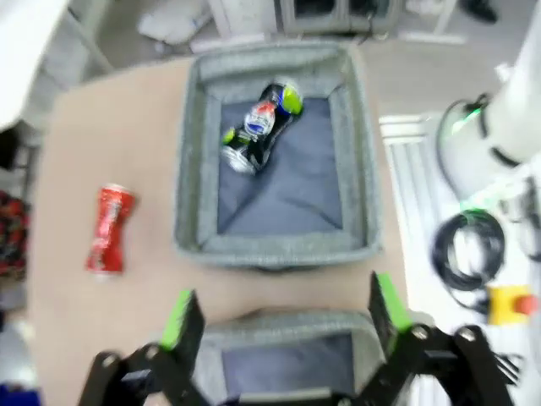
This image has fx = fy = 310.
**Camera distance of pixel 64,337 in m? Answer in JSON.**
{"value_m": 0.376}

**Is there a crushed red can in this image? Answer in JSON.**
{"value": true}

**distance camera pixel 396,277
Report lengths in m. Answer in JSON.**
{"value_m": 0.360}

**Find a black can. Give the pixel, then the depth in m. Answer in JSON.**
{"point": [258, 128], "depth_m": 0.377}

